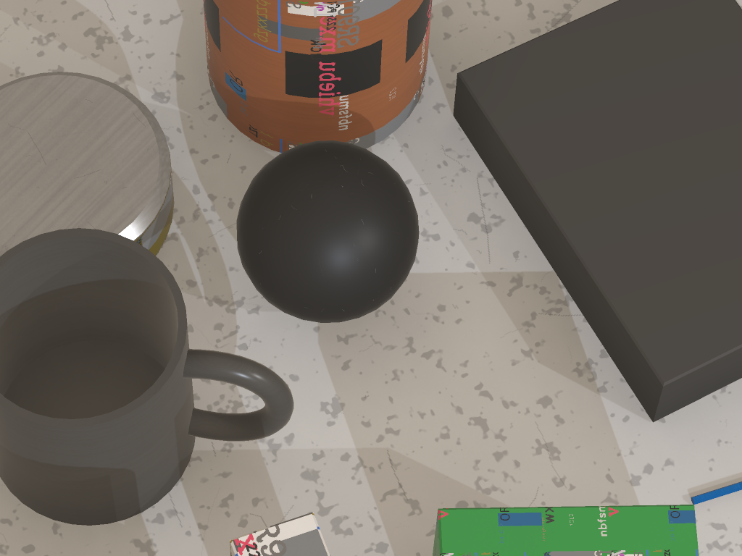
the ball est. width - 2.6 inches
camera range to the mug - 37.9 inches
the ball distance from viewpoint - 36.3 inches
